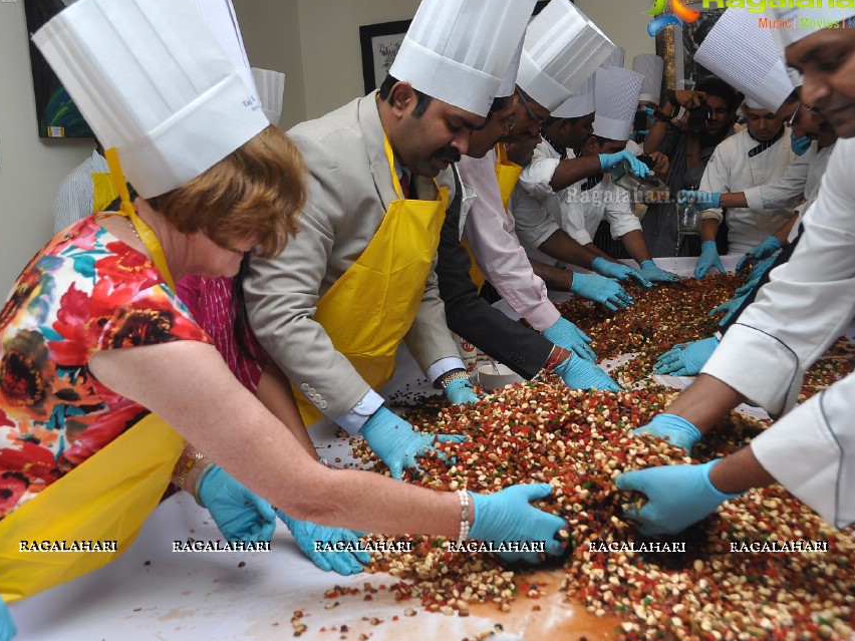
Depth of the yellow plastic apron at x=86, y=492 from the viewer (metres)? 1.431 metres.
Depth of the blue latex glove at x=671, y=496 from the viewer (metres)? 1.505 metres.
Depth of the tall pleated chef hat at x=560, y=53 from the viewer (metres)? 2.876 metres.
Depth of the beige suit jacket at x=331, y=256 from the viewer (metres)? 2.023 metres.
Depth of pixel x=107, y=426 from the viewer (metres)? 1.414 metres.
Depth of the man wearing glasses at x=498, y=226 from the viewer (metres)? 2.670 metres.
